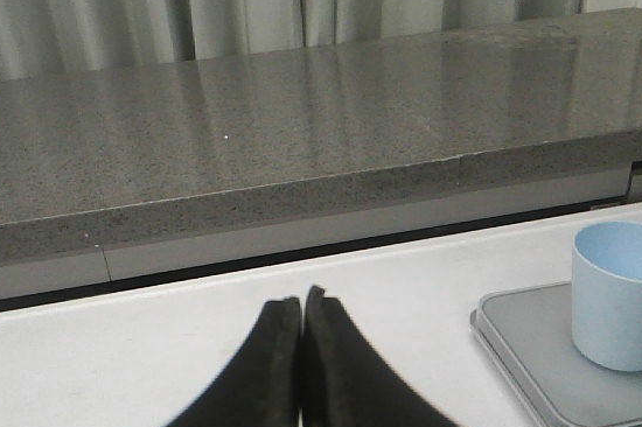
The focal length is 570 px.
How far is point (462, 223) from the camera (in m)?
0.644
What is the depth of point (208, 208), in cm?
56.4
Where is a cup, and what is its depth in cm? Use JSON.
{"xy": [622, 259], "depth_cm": 40.4}
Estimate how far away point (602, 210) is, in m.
0.666
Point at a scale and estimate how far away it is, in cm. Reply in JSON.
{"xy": [607, 419], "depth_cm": 35.8}
